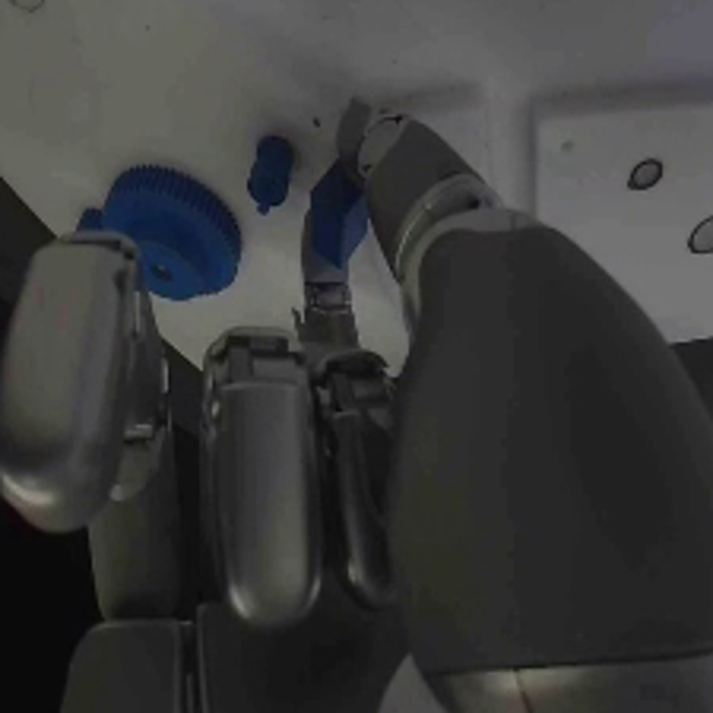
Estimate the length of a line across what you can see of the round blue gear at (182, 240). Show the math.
Actual size ≈ 5.6 cm
Edges: (131, 172), (220, 291)
Size in pixels = √((220 − 131)² + (291 − 172)²) = 149 px
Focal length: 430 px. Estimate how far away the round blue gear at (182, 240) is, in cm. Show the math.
Distance from the camera = focal length × actual size ÷ size in pixels = 430 × 5.6 ÷ 149 = 16.2 cm
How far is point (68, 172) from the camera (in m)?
0.142
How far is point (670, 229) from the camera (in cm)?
15.5
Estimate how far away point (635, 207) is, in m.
0.147
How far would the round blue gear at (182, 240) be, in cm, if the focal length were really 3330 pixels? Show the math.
Distance from the camera = focal length × actual size ÷ size in pixels = 3330 × 5.6 ÷ 149 = 125.2 cm
